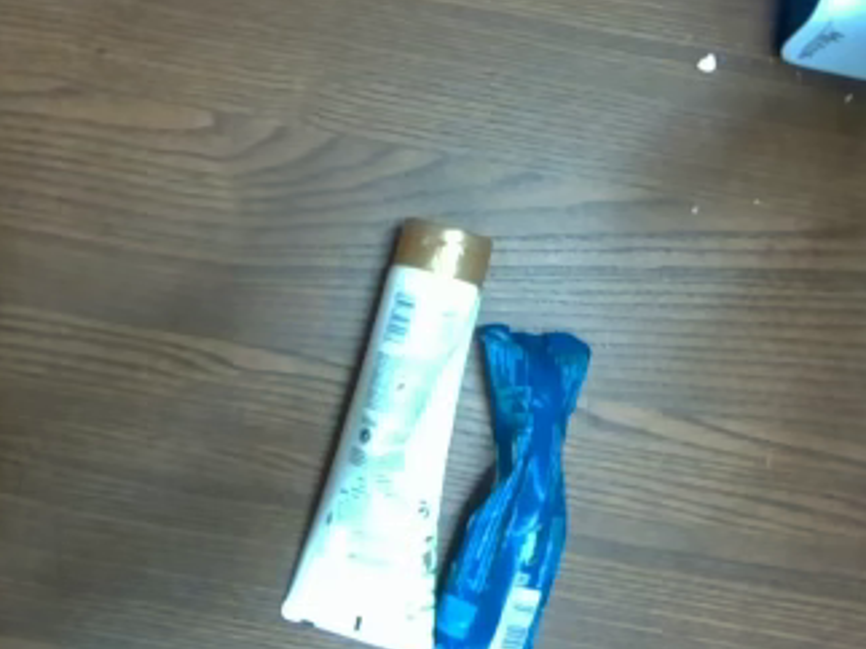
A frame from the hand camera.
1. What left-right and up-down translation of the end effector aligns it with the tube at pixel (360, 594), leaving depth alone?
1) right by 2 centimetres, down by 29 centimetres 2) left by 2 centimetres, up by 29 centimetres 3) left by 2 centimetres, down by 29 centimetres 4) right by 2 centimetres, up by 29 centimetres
3
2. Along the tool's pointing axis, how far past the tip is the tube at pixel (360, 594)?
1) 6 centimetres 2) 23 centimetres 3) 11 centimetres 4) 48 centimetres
2
